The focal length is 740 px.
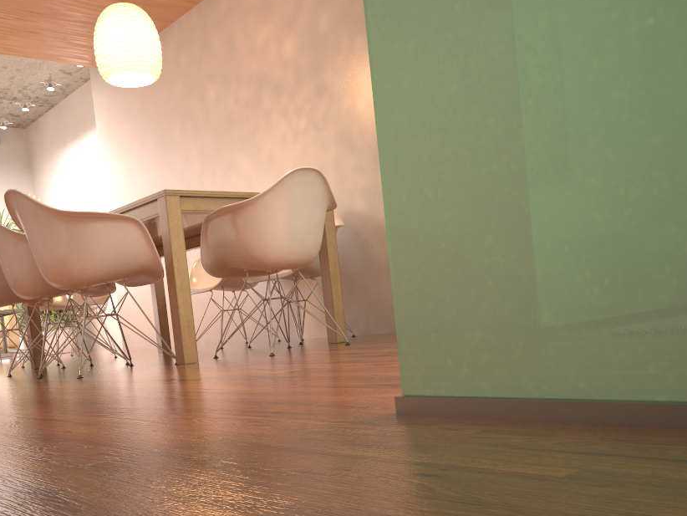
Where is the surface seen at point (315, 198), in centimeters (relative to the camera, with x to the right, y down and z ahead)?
(-14, -28, 363)

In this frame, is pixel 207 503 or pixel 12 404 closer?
pixel 207 503

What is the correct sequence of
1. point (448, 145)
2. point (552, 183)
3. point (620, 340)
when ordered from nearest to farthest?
point (620, 340) → point (552, 183) → point (448, 145)

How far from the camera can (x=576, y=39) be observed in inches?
36.5

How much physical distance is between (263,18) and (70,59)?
251 centimetres

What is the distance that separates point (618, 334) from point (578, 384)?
3.3 inches

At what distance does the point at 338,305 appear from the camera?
160 inches

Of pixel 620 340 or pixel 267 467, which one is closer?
pixel 267 467

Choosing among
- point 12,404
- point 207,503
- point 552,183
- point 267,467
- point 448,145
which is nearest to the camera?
point 207,503

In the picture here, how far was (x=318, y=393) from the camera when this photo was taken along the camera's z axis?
1560 mm

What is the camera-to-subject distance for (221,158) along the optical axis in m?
6.19

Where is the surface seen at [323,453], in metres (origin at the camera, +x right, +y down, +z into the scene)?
(-0.02, 0.24, 0.87)

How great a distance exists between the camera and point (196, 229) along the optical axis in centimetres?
475

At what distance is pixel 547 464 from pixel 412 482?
14cm

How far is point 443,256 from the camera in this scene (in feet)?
3.56

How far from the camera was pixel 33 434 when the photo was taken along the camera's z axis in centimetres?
135

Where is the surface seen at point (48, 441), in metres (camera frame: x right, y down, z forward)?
(-0.51, 0.31, 1.23)

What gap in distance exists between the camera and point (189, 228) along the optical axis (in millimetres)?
4668

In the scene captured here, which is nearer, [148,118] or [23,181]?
[148,118]

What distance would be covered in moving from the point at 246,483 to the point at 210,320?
19.0 ft

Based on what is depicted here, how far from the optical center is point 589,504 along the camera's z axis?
22.0 inches

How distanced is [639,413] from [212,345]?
5422mm

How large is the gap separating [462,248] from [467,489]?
475 mm
